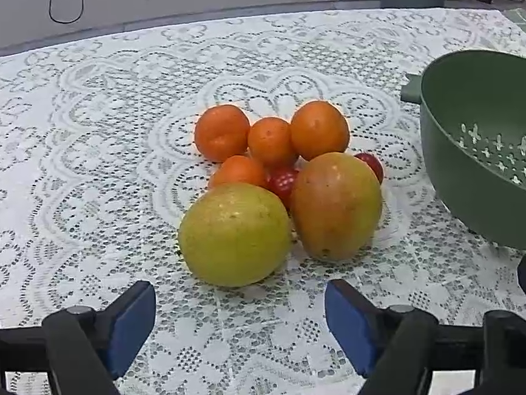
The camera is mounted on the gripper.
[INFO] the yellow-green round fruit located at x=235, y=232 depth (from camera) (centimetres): 26
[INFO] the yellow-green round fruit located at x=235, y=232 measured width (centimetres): 7
